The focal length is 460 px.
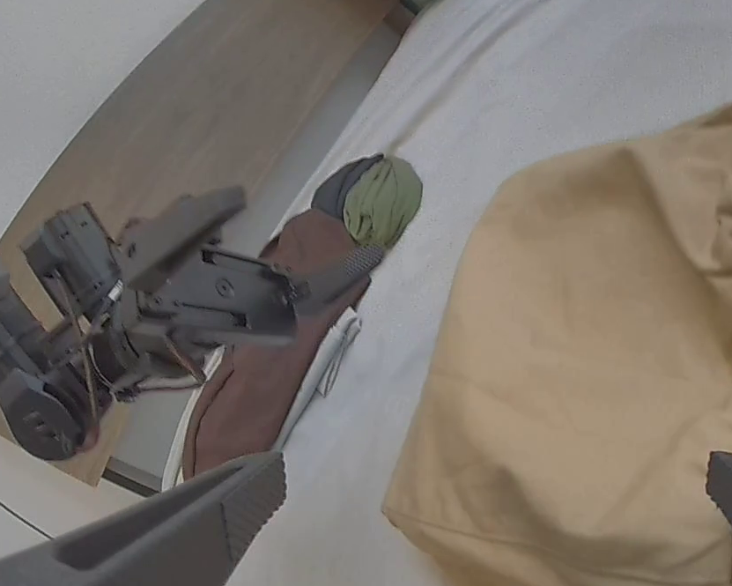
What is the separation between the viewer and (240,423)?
20.32 inches

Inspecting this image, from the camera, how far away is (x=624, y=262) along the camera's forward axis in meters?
0.181

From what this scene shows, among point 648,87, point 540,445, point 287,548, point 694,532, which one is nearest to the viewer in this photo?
point 694,532

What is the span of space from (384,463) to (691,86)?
0.326m

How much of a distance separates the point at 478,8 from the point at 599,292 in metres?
0.788

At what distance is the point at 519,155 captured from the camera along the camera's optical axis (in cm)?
35.9

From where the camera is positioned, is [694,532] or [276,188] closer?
[694,532]

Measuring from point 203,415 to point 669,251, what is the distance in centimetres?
58.0

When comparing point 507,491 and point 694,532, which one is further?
point 507,491

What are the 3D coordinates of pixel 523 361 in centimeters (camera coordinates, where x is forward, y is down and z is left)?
(20.3, 3.3, -7.1)

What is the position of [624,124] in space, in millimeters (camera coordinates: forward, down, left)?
(260, -113, -172)

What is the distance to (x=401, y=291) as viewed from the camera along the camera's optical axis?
0.426 metres

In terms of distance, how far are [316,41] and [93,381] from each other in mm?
1118

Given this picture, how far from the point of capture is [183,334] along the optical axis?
243 millimetres

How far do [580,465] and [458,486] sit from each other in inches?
2.44

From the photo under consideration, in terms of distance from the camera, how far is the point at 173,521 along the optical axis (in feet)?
0.235

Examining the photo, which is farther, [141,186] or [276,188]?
[276,188]

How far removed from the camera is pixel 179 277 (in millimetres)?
237

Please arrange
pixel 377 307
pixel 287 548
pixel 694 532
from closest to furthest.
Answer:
pixel 694 532, pixel 287 548, pixel 377 307

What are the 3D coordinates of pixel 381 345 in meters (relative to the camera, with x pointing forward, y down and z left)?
(0.406, 0.046, -0.013)

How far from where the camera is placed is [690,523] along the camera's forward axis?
0.109 metres

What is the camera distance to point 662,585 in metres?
0.108

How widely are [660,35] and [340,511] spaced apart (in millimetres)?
436
